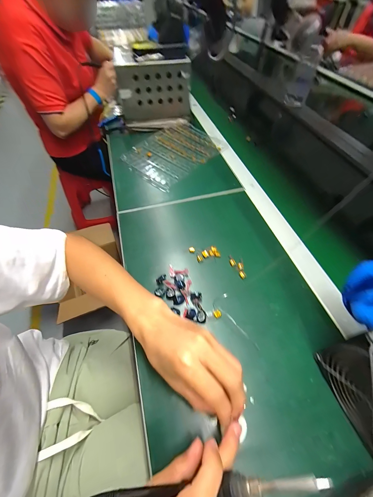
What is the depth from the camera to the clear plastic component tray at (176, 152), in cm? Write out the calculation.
Edge pixels: (142, 177), (203, 131)
Physical span across the line of sight ≈ 21.2 cm
Span in the image = √((203 - 142)² + (177 - 131)²) = 76 px
Focal length ≈ 220 px
Distance from the camera = focal length × physical span / span in the image = 220 × 21.2 / 76 = 61.4 cm
